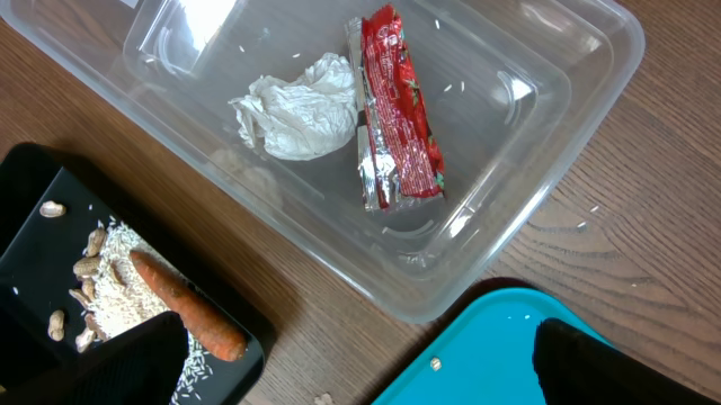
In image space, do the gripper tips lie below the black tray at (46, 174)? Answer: yes
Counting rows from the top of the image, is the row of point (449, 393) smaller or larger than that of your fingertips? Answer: larger
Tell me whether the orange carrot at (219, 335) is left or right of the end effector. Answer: left
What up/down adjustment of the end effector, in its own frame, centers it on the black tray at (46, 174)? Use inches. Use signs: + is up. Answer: -1.9
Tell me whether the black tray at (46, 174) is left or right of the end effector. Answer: left
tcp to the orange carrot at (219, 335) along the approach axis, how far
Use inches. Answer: 5.6
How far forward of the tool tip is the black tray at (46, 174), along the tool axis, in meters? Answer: 0.230
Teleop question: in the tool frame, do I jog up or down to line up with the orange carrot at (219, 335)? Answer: down
